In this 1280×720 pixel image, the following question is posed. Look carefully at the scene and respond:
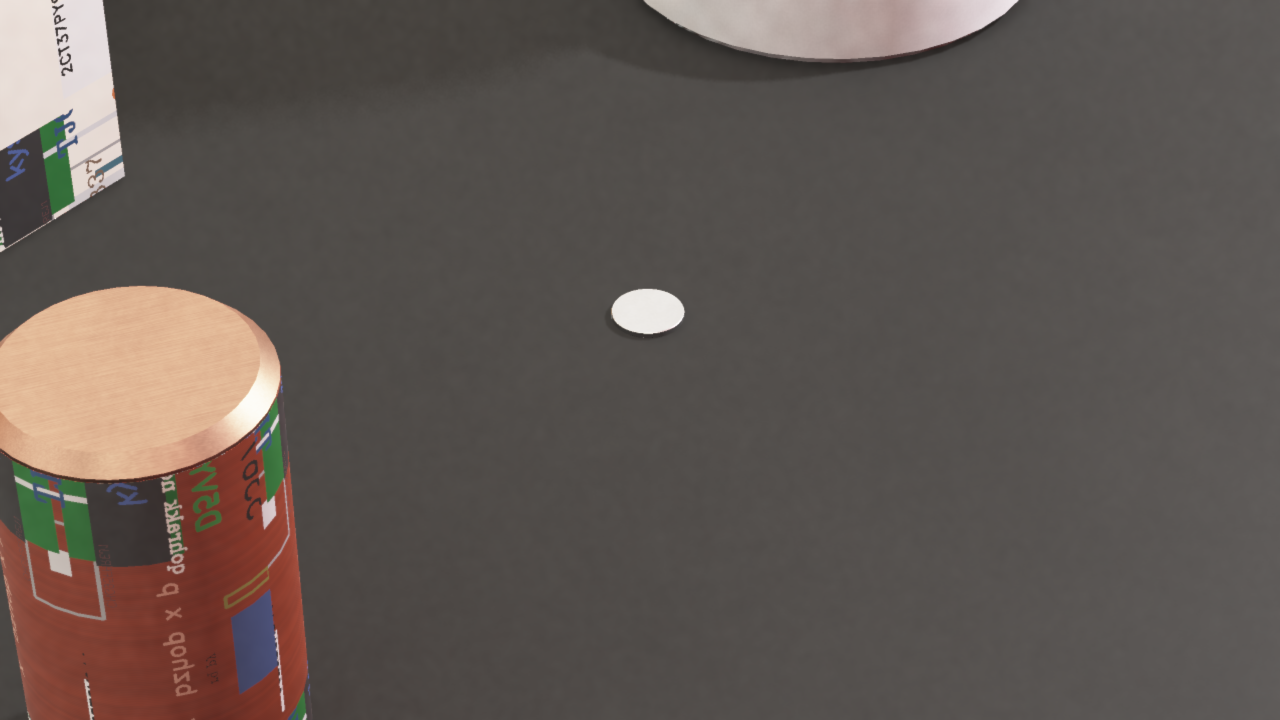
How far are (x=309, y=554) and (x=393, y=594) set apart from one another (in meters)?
0.028

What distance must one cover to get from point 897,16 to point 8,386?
1.315 ft

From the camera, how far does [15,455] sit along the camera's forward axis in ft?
2.036

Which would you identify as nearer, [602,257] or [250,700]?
[250,700]

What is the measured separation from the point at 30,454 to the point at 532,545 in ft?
0.617

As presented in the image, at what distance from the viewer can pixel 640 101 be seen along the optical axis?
0.943 m

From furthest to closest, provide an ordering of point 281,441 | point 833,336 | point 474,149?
point 474,149, point 833,336, point 281,441

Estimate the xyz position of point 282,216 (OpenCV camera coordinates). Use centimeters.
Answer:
(-10.8, -4.3, 89.2)

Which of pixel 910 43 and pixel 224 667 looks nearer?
pixel 224 667

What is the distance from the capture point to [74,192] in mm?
892

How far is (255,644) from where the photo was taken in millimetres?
661

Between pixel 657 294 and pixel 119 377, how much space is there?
0.831 ft

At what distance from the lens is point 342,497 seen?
2.595 feet

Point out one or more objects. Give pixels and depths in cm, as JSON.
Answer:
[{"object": "coin", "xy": [647, 313], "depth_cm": 85.2}]

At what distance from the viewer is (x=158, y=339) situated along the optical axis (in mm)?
646

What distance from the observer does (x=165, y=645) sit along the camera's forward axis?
646 mm

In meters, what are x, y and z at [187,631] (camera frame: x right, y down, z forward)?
(-0.099, 0.059, 0.645)

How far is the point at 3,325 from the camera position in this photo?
2.787 feet
